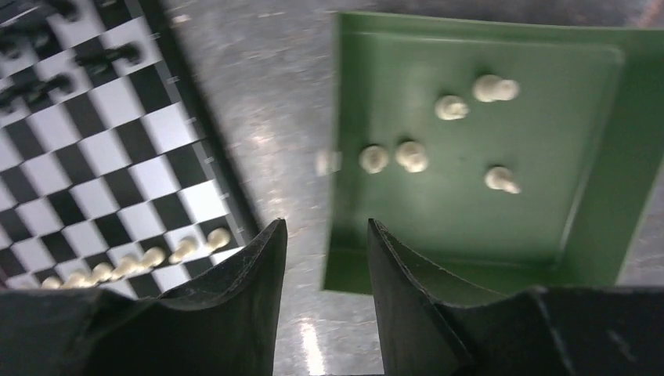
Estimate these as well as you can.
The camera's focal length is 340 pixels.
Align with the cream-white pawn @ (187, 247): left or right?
Easy: left.
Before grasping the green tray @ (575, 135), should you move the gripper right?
yep
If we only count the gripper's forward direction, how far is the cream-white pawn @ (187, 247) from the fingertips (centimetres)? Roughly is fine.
Roughly 7 centimetres.
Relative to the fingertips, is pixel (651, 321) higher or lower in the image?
Pixel (651, 321) is lower in the image.
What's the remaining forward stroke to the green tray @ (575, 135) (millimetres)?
The green tray @ (575, 135) is 104 millimetres ahead.
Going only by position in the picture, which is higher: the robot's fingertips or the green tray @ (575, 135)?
In the picture, the green tray @ (575, 135) appears higher than the robot's fingertips.
